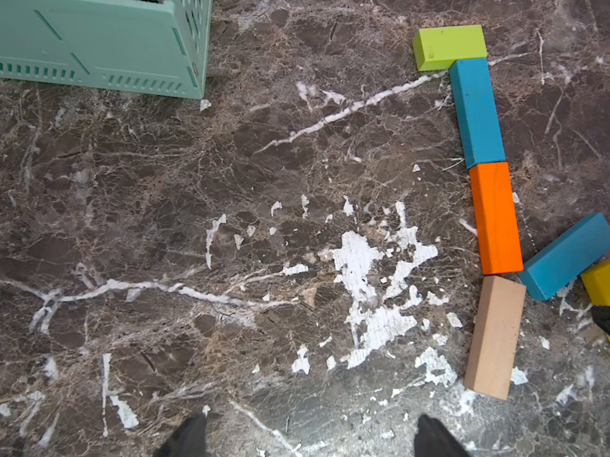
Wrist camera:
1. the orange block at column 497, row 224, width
approx. 3.3 centimeters
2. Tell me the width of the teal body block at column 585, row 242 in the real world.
approx. 3.4 centimeters
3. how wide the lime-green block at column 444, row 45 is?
approx. 3.2 centimeters
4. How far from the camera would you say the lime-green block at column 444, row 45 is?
approx. 29.2 centimeters
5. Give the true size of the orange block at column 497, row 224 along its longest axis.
approx. 8.8 centimeters
